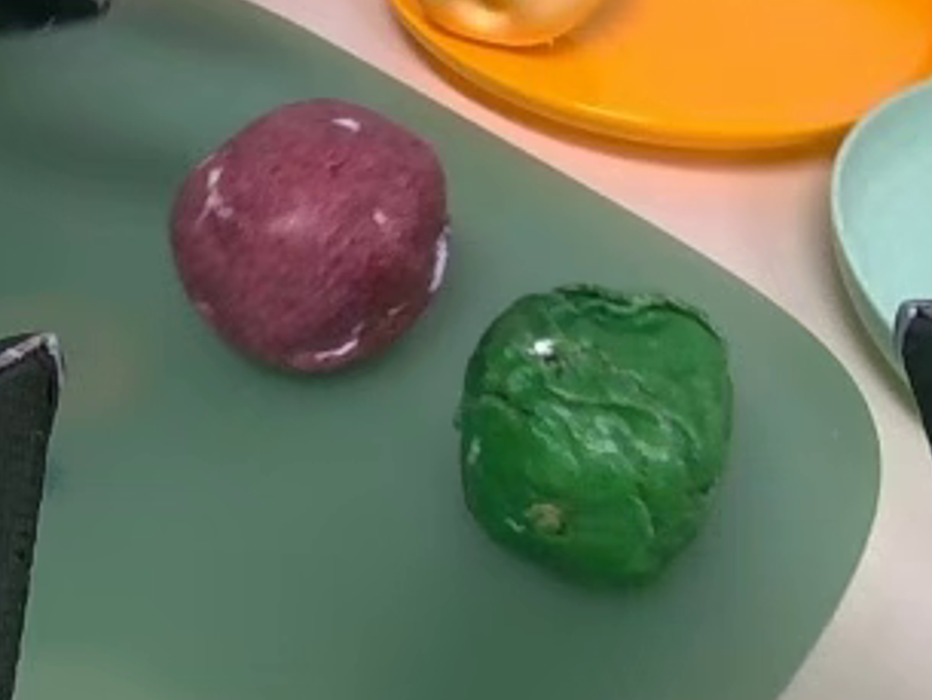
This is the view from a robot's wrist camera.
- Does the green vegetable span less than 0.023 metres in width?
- No.
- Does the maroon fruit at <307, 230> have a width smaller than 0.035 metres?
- No.
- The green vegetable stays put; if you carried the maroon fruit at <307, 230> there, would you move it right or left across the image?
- Right.
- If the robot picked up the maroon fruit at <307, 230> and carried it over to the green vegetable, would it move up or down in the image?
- Down.
